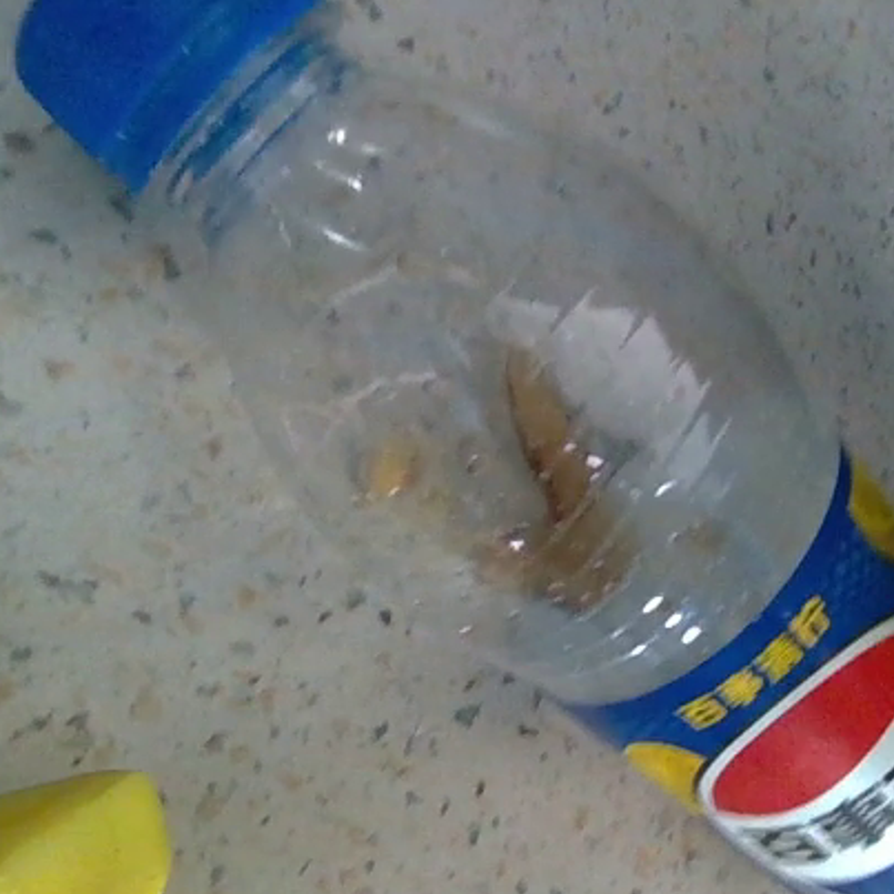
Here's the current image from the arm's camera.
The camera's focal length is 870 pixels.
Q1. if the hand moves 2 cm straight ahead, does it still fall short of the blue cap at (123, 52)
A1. Yes

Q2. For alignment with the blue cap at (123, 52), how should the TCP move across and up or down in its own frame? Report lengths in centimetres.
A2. Left by 5.2 cm / up by 7.4 cm

